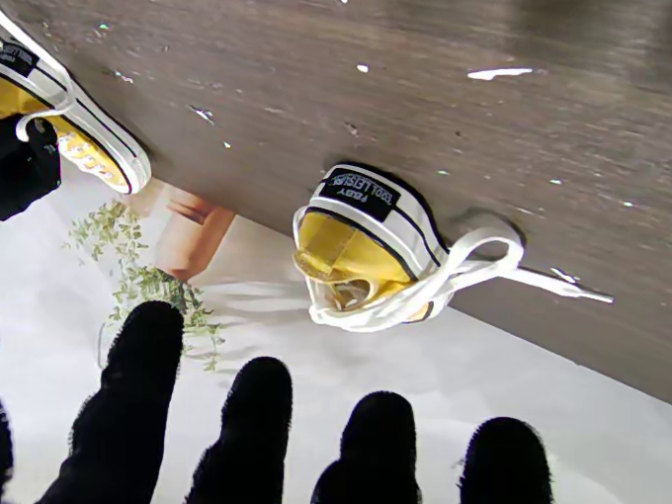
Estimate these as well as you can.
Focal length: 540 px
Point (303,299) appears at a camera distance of 62.7 centimetres.
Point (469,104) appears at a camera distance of 21.0 centimetres.
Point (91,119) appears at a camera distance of 44.1 centimetres.
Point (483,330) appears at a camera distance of 59.6 centimetres.
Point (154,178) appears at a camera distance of 69.4 centimetres.
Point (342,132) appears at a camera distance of 28.7 centimetres.
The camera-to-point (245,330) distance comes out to 63.4 centimetres.
